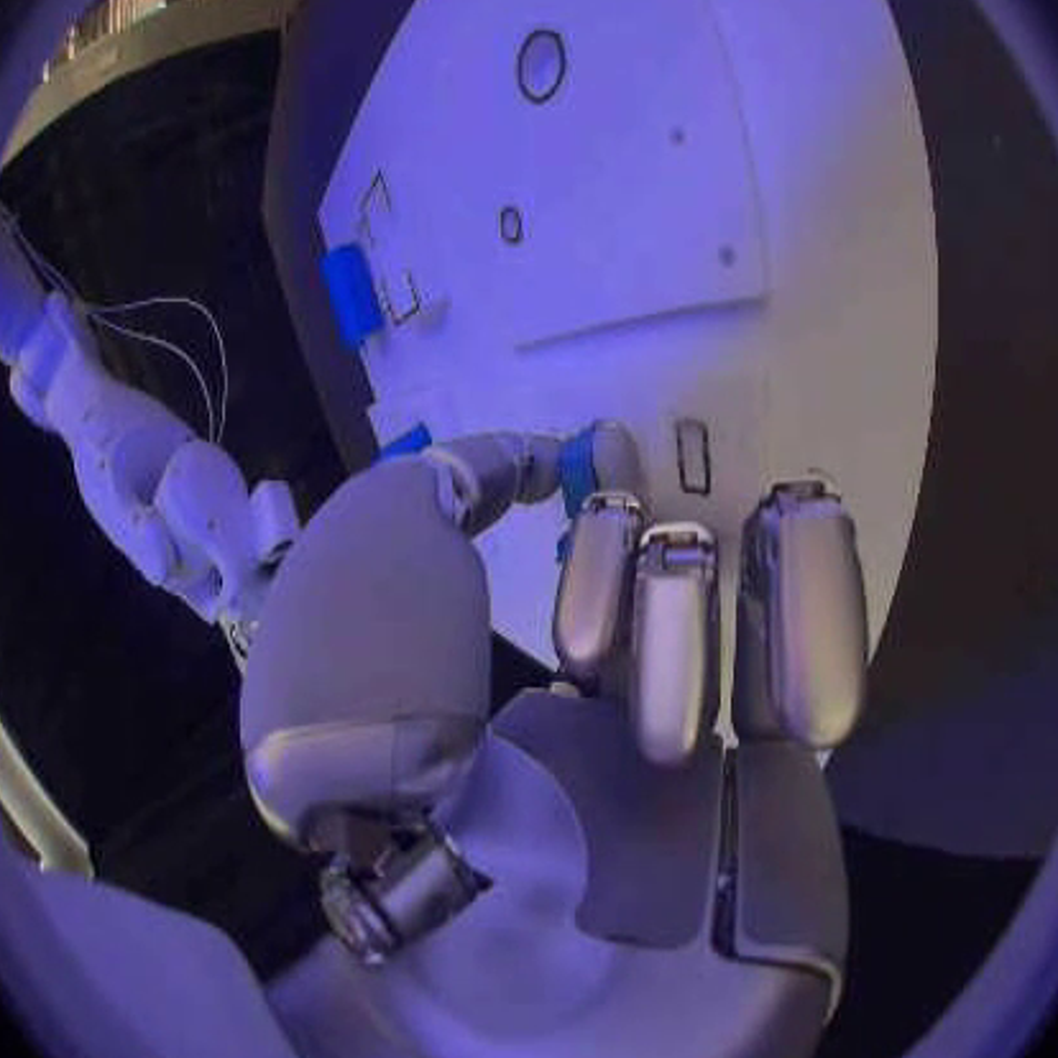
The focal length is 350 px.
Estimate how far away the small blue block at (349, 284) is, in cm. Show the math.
Real span ≈ 6.1 cm
Opposite edges: (337, 246), (366, 336)
Span in pixels = √((366 - 337)² + (336 - 246)²) = 95 px
Distance from the camera = focal length · real span / span in pixels = 350 · 6.1 / 95 = 22.5 cm
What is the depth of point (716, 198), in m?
0.08
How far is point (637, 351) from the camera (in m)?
0.12
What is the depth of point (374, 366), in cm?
28.5
